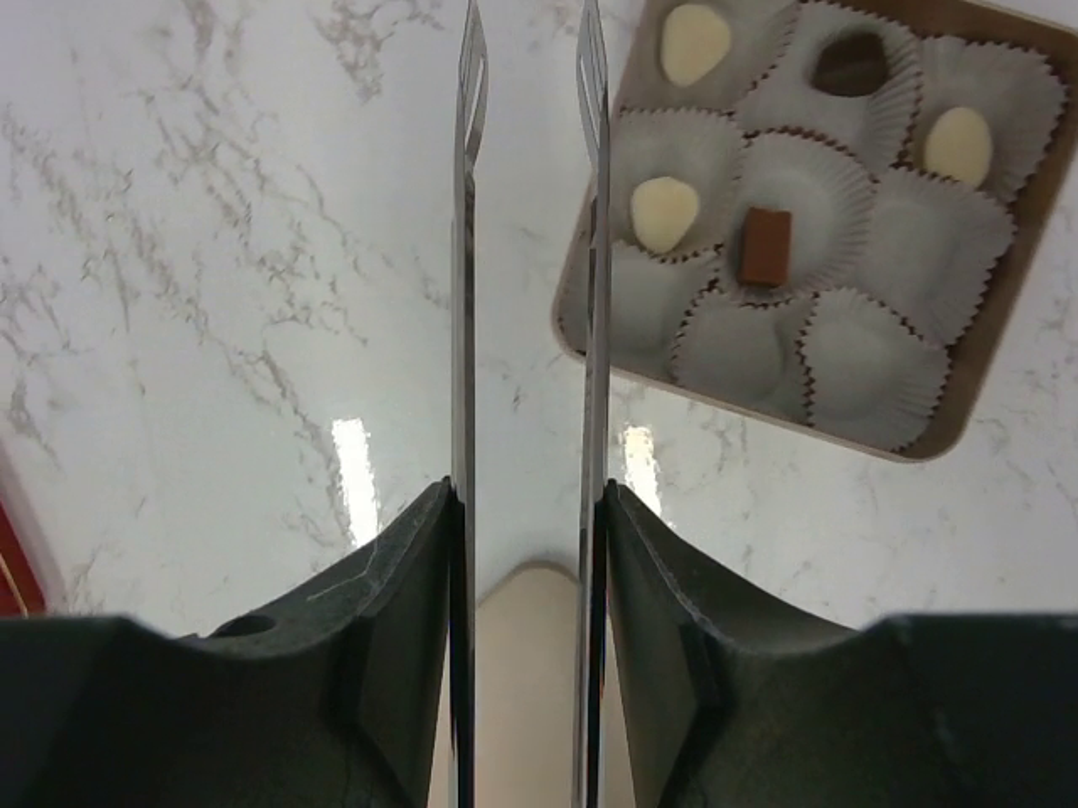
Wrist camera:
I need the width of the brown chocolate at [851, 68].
The brown chocolate at [851, 68] is roughly 3 cm across.
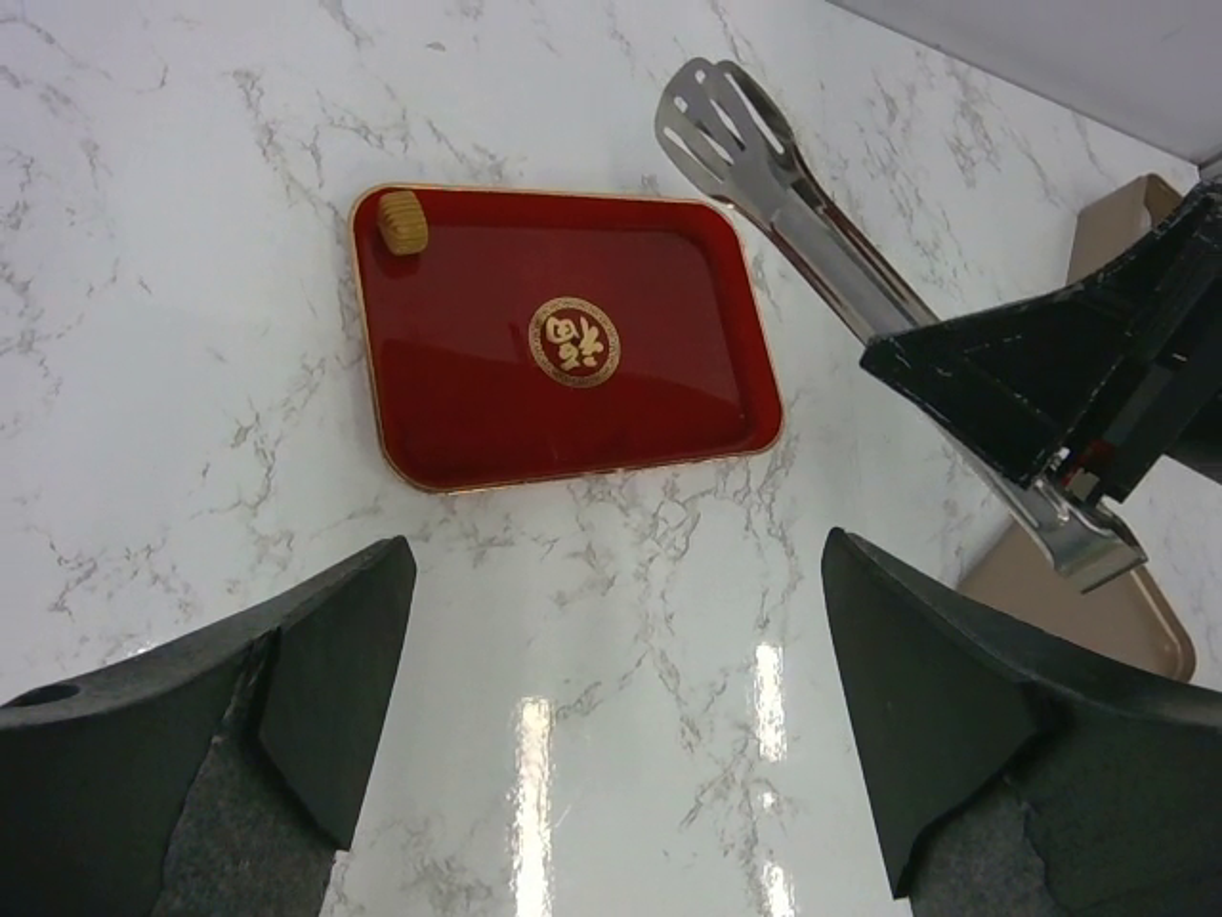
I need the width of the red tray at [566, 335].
The red tray at [566, 335] is roughly 16 cm across.
